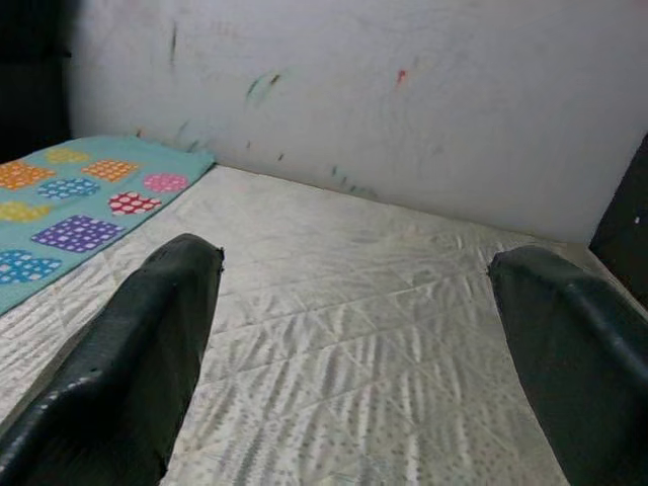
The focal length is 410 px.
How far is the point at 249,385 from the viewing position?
1.885 feet

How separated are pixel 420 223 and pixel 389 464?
78.1 centimetres

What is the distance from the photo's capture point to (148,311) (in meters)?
0.07

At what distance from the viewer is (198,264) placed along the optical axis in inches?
3.32

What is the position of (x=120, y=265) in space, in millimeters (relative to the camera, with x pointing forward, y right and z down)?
(772, -378, 50)

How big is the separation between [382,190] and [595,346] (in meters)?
1.25

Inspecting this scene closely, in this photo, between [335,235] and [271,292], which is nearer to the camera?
[271,292]

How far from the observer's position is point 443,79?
3.746 ft

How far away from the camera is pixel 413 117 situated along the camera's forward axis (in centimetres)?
119.9

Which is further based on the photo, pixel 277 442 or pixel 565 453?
pixel 277 442

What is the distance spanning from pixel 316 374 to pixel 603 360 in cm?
58.0

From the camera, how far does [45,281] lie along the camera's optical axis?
696 millimetres

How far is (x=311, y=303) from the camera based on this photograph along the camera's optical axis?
30.25 inches

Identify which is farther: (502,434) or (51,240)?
(51,240)

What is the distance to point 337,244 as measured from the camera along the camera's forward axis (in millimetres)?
988

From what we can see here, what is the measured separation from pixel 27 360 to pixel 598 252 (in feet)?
4.30

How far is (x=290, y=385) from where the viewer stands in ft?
1.93

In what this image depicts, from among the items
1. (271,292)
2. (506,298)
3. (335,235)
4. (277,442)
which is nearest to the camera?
(506,298)

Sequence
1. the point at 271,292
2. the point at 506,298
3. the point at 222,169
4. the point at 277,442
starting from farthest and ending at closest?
the point at 222,169
the point at 271,292
the point at 277,442
the point at 506,298

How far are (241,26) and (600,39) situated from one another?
36.95 inches

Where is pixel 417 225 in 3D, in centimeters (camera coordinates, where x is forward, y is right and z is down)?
(117.4, 26.2, -3.8)

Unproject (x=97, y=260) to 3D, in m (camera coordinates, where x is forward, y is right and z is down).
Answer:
(0.775, -0.423, 0.041)

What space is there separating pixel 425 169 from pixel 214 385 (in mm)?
916
